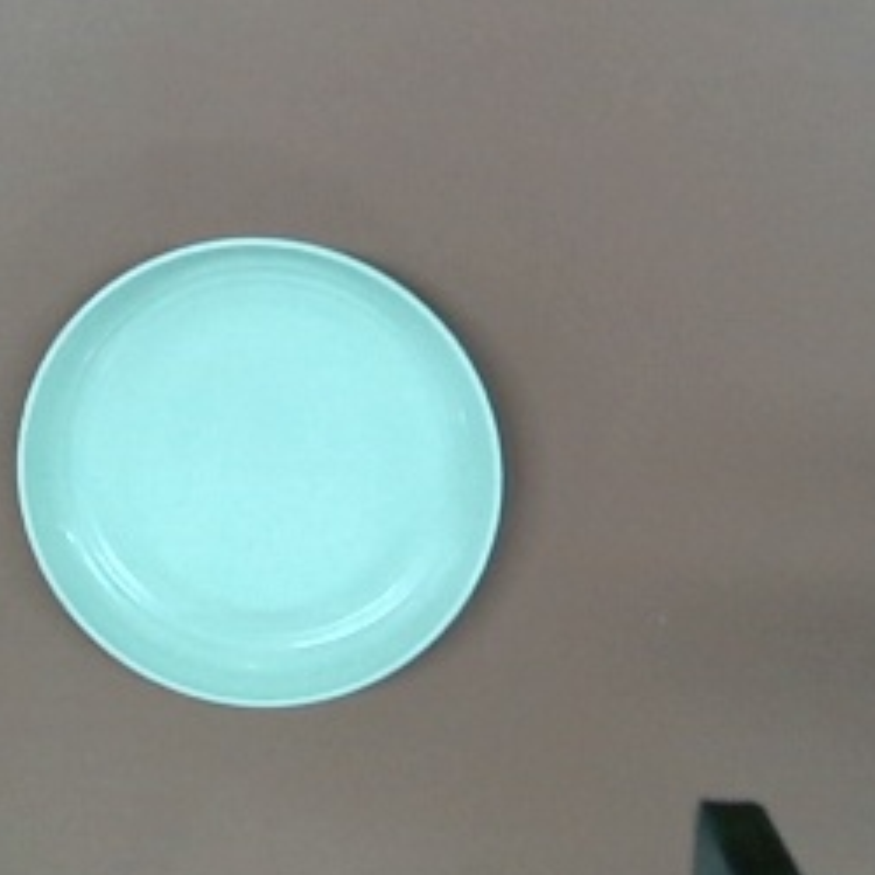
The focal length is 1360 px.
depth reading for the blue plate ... 22.5 inches.
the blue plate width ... 7.8 inches.
